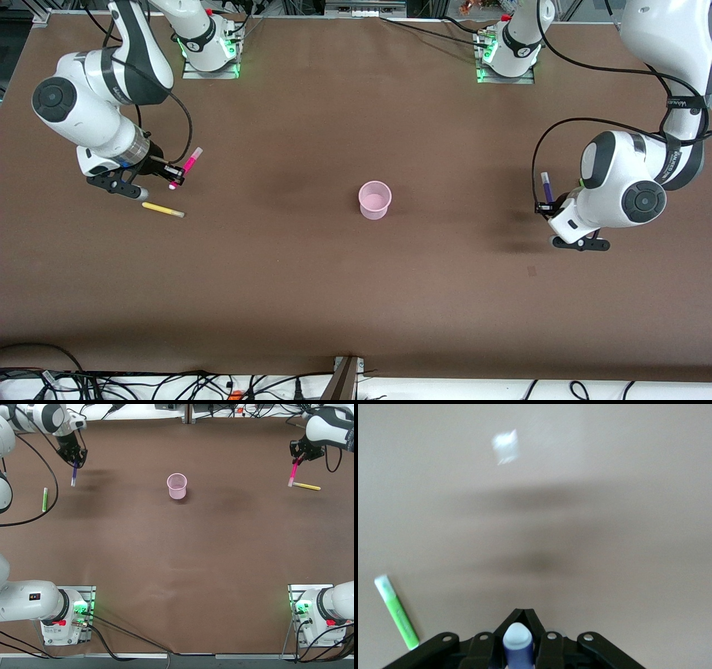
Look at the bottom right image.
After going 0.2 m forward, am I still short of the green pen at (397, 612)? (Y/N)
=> N
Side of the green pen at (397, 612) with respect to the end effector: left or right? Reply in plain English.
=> The lateral correction needed for the green pen at (397, 612) is to the left.
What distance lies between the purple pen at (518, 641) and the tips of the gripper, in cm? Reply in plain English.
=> From the end effector fingertips to the purple pen at (518, 641) it is 5.1 cm.
